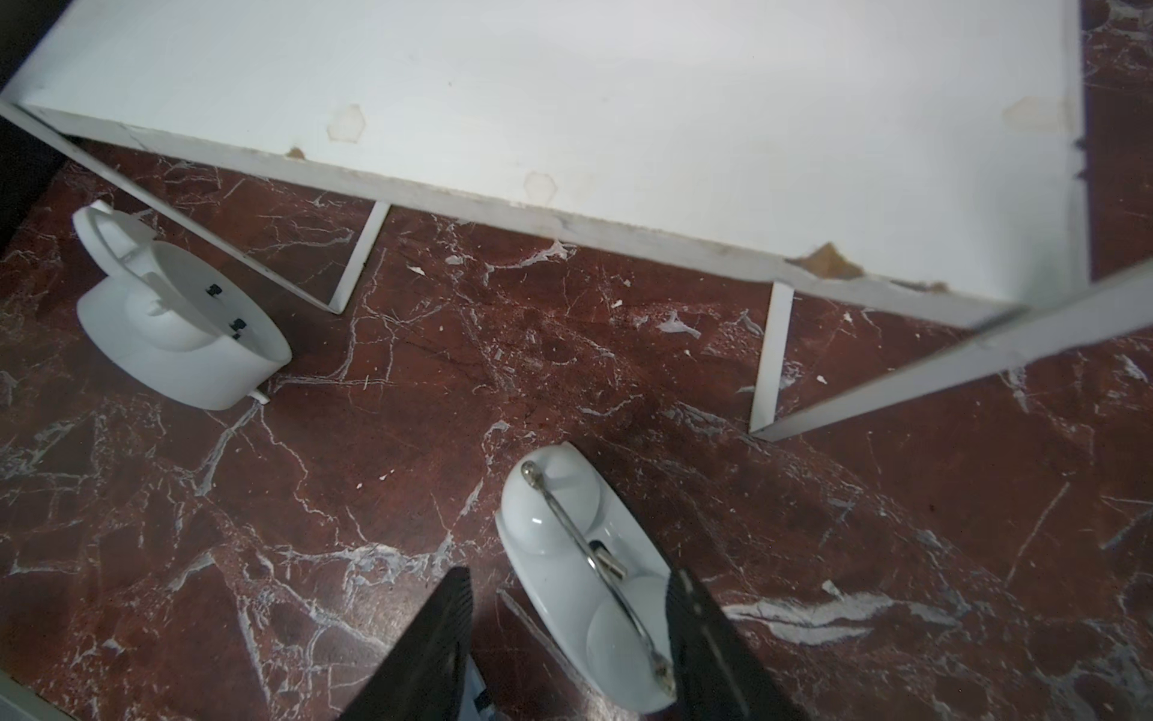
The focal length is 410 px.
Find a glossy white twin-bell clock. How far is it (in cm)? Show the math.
Position in the image: (590, 624)
Endpoints: (541, 617), (652, 543)
Size in pixels = sqrt((652 - 541)**2 + (617 - 543)**2) = 133 px
Actual size ~ 4.4 cm
Depth = focal length * actual size / size in pixels = 410 * 4.4 / 133 = 13.6 cm
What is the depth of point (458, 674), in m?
0.08
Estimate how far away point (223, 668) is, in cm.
22.8
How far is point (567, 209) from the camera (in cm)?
9.3
